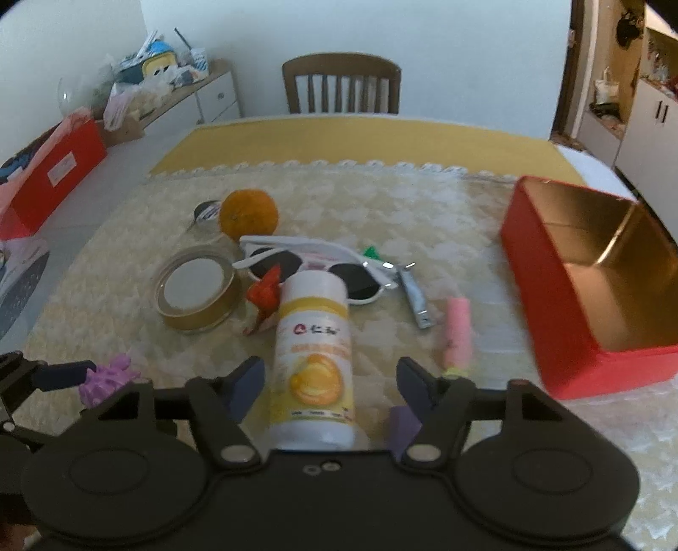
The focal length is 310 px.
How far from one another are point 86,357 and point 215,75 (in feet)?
3.412

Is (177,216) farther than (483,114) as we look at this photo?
No

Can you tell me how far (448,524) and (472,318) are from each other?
0.660ft

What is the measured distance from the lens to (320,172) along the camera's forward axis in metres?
0.358

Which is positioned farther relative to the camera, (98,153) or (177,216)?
(98,153)

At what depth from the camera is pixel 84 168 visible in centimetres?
48.1

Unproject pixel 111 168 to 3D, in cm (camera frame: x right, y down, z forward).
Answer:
(-43.7, -23.9, 47.9)

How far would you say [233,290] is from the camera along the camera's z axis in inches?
9.14

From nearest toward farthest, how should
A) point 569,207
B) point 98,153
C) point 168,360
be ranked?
point 168,360, point 569,207, point 98,153

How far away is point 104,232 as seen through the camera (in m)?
0.331

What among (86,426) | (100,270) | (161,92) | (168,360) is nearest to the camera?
(86,426)

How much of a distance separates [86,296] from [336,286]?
0.274m

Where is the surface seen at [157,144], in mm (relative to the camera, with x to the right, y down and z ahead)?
(-345, -286, 506)

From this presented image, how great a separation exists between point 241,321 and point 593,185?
514 mm

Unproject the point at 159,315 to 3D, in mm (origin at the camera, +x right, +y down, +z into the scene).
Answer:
(-147, 22, 241)

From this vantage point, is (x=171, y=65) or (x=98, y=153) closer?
(x=98, y=153)

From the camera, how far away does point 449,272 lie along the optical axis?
0.815 feet

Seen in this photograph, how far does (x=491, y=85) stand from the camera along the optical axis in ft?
2.889

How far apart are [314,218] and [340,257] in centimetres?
8.3

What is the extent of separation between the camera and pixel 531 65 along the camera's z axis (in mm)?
767

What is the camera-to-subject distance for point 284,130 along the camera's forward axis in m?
0.454

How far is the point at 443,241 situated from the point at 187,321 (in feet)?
0.738

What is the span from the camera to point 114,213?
0.359m
